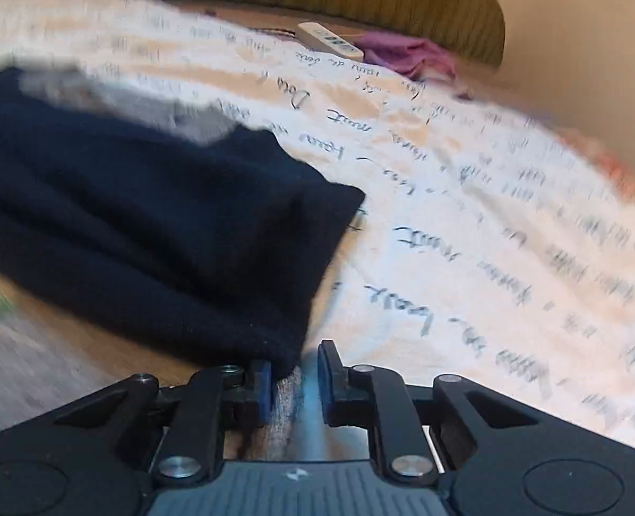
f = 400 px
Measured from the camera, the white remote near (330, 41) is 0.708 m away.
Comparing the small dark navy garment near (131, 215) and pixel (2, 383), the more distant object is the small dark navy garment near (131, 215).
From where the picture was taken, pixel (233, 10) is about 0.877 m away.
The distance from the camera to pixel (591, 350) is 0.218 m.
